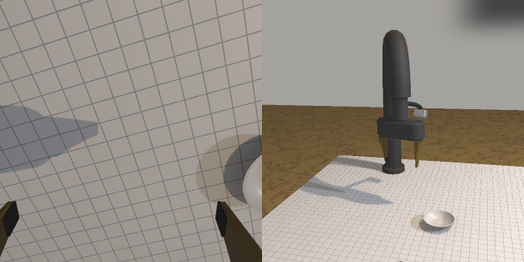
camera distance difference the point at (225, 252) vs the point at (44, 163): 5.3 centimeters
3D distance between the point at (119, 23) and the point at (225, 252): 28.5 centimeters
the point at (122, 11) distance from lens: 23.9 centimeters
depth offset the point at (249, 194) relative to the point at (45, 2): 6.1 centimeters
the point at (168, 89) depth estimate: 26.7 centimeters
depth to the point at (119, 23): 24.2 centimeters
